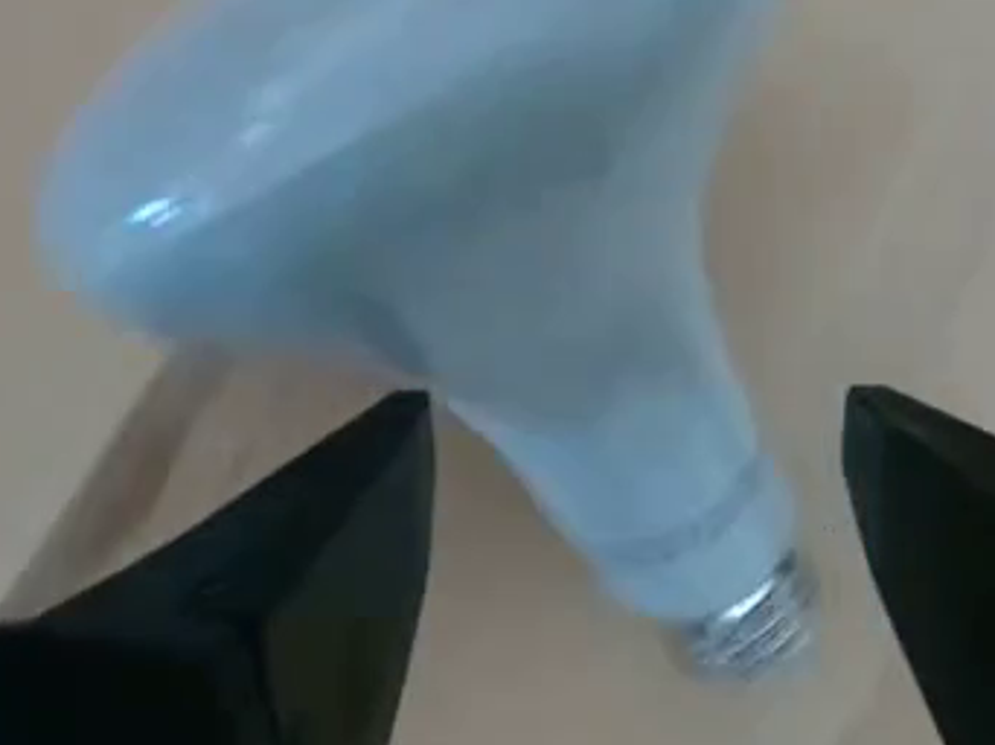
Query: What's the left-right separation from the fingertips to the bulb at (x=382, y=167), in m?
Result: 0.036 metres left
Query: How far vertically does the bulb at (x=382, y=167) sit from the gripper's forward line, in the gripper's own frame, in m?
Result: 0.016 metres up
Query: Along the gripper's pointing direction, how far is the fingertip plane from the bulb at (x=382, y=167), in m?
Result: 0.048 metres
